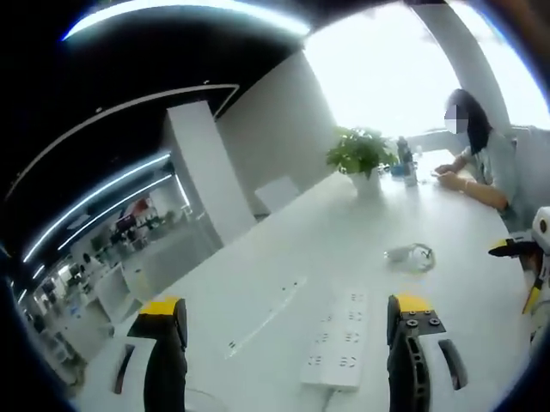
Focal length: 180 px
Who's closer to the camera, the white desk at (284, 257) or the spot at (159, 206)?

white desk at (284, 257)

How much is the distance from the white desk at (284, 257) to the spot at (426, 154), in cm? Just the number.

143.7

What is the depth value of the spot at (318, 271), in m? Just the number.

0.465

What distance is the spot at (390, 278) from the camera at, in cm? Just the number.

32.9

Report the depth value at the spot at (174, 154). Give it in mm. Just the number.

2256

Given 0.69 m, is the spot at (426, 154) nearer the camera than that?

no

